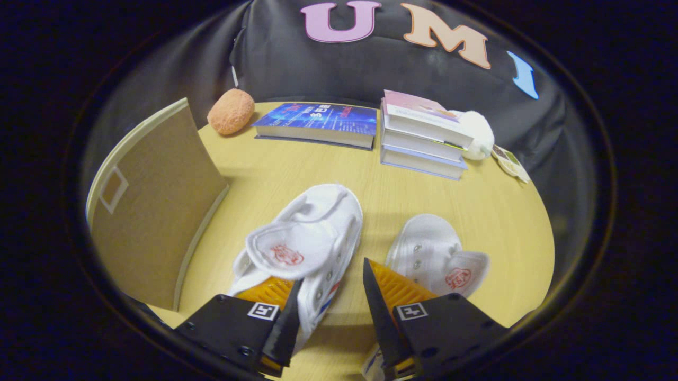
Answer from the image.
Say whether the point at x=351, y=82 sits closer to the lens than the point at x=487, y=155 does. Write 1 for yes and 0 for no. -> 0
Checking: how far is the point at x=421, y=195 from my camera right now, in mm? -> Approx. 251 mm
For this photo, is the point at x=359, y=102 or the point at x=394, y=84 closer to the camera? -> The point at x=394, y=84
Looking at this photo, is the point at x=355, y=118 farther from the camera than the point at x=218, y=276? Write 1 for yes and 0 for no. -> 1
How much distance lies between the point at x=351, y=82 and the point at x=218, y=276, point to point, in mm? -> Approx. 745 mm
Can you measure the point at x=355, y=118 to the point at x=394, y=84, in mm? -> Approx. 370 mm
